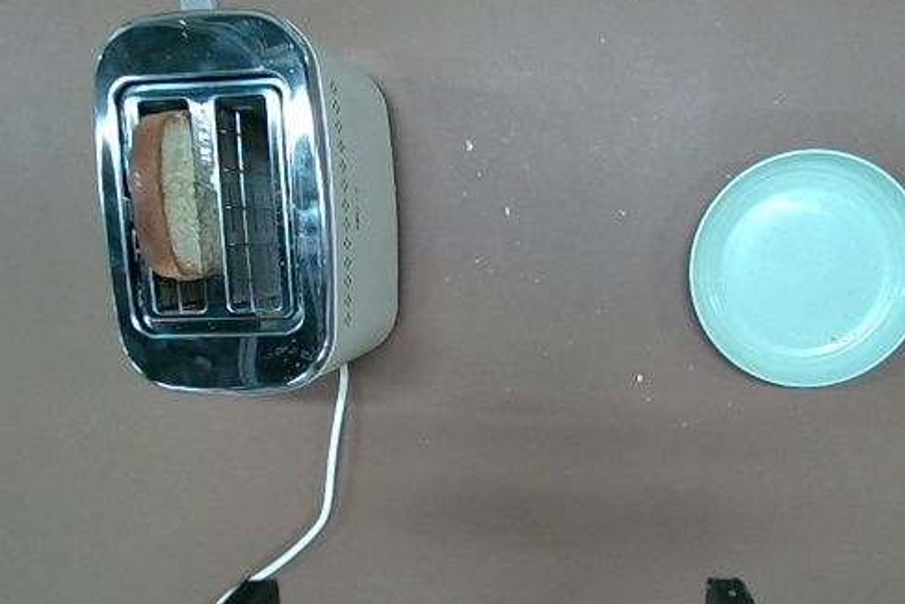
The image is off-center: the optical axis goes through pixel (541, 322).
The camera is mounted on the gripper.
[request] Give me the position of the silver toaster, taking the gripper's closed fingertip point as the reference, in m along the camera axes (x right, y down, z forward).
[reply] (-0.149, -0.187, 0.287)
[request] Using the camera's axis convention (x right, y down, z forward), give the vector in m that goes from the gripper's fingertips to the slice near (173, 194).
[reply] (-0.210, -0.139, 0.264)
